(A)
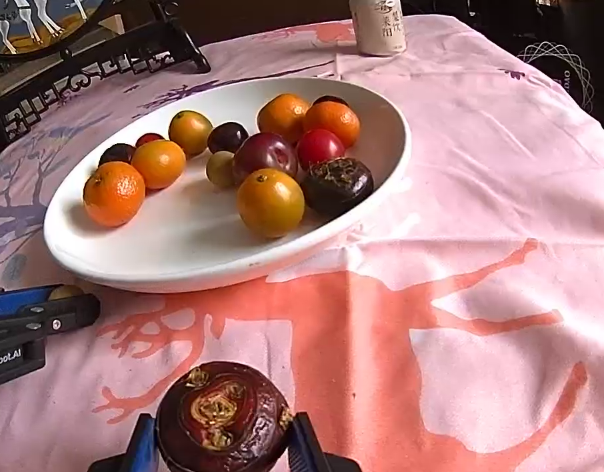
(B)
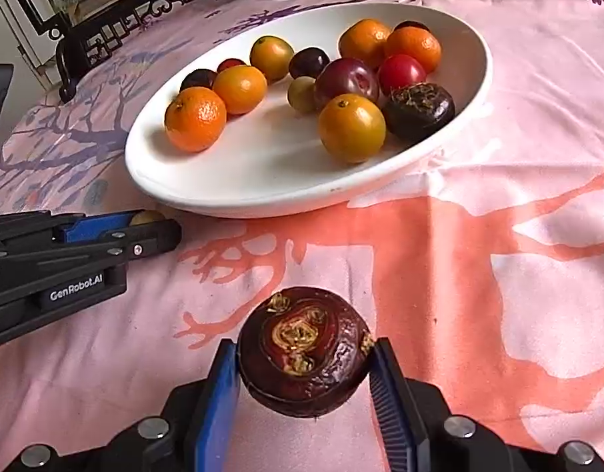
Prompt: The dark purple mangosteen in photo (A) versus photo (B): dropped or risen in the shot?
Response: Dropped.

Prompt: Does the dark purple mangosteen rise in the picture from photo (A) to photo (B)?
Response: Yes.

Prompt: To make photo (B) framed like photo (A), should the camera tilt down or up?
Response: Up.

